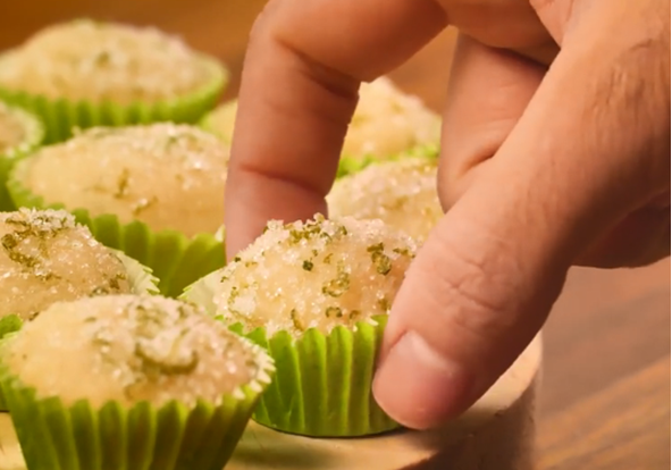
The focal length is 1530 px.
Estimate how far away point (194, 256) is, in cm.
26.3
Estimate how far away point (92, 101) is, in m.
0.34
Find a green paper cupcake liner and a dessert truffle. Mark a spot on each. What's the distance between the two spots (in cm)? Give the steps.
Green paper cupcake liner: at (143, 243), depth ~ 26.4 cm
Dessert truffle: at (315, 318), depth ~ 21.9 cm
Gap across the image ~ 3.2 cm
Depth gap = 26.4 - 21.9 = 4.5 cm
Distance = sqrt(gap across the image**2 + depth gap**2) = sqrt(3.2**2 + 4.5**2) = 5.5 cm
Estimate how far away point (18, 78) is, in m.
0.35
